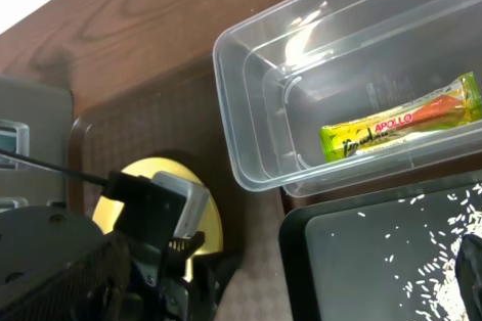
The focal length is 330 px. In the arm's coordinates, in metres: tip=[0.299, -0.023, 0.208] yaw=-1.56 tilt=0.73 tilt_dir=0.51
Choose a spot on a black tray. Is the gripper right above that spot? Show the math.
Black tray: pixel (345, 288)
Where the gripper would land: (385, 225)
Gap right in the image ≈ -0.037 m
Gap up in the image ≈ -0.056 m
Image right, in the arm's axes = (cos(yaw), sin(yaw)) = (cos(-1.56), sin(-1.56)) = (0.011, -1.000)
Image up, in the arm's axes = (-sin(yaw), cos(yaw)) = (1.000, 0.011)
Move = gap right × image right + gap up × image up = -0.037 × (0.011, -1.000) + (-0.056) × (1.000, 0.011) = (-0.056, 0.036) m
Goal = tip + move = (0.299, -0.023) + (-0.056, 0.036) = (0.243, 0.013) m
Distance to move = √((-0.056)² + 0.036²) = 0.067 m
Lined up (within 0.02 m)? 0.067 ≥ 0.02, so no
